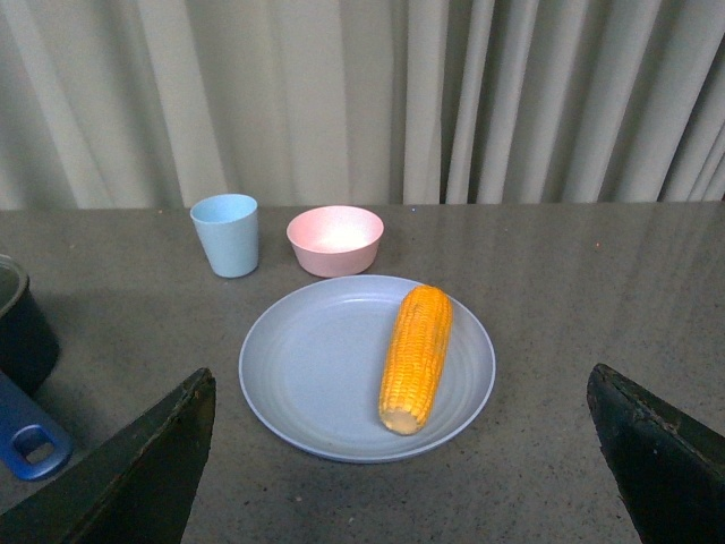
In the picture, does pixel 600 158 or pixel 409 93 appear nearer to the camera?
pixel 409 93

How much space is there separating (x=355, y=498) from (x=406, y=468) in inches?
1.74

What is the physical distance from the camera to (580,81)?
2.112ft

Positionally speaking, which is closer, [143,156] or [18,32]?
[18,32]

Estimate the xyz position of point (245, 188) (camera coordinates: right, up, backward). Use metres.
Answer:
(-0.191, 0.144, -0.732)

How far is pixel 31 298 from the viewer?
0.404m

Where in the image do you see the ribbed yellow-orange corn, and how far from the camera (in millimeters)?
[416,357], 366 millimeters

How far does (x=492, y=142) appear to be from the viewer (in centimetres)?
66.3

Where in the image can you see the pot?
(17,330)

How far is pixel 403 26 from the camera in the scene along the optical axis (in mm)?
595

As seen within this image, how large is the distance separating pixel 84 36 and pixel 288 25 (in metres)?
0.267

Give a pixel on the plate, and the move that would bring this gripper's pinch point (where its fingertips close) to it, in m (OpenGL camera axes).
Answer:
(306, 385), offset (-0.058, -0.074, -0.299)

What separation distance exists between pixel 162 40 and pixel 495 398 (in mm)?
578

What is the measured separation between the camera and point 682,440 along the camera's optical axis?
73mm

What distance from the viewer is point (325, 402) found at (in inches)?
15.12

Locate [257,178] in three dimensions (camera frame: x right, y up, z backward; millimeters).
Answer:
(-169, 159, -726)

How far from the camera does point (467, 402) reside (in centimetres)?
36.6

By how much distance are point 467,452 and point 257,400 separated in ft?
0.560

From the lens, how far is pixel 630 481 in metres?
0.086

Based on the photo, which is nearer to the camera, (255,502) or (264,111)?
(255,502)
